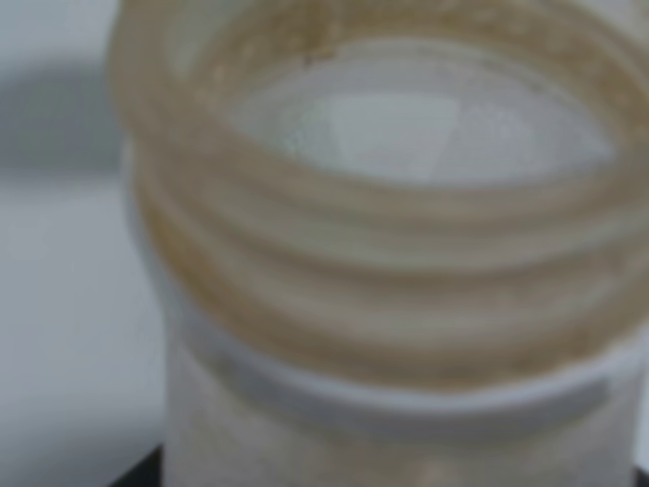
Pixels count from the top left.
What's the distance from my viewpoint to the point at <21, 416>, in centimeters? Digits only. 12.4
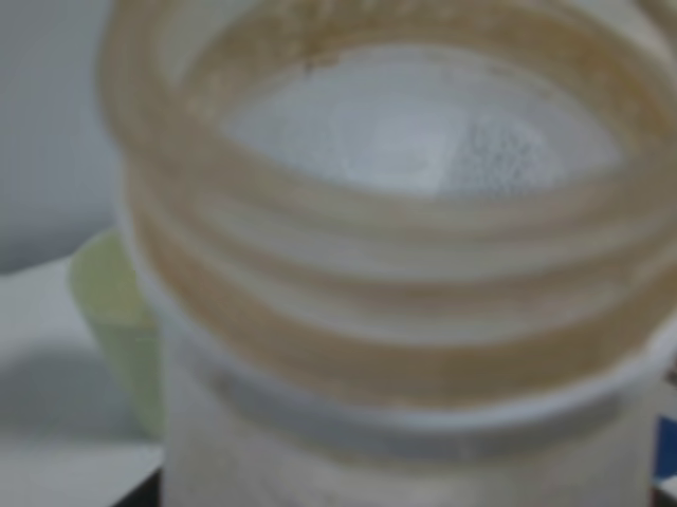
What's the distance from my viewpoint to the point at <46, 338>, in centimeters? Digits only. 39.5
